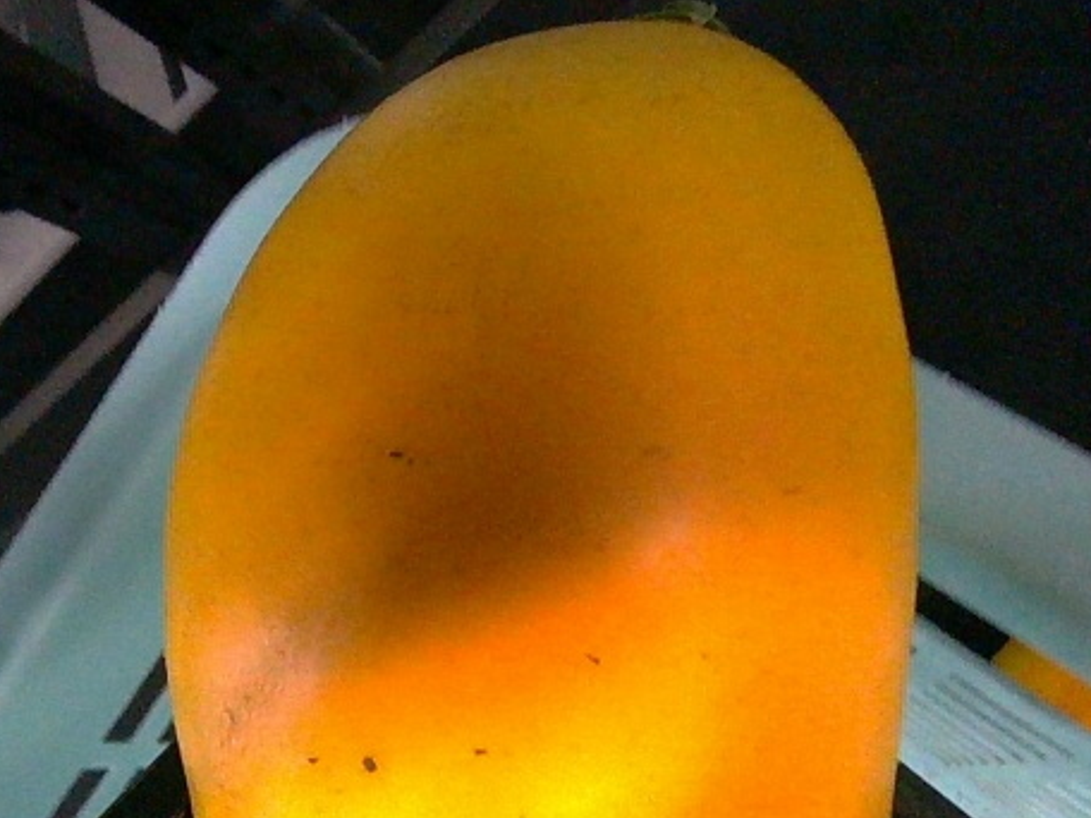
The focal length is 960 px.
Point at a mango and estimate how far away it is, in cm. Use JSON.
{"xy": [539, 589], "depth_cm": 6.3}
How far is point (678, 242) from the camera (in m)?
0.066
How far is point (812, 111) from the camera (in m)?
0.076
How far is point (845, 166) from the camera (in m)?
0.075
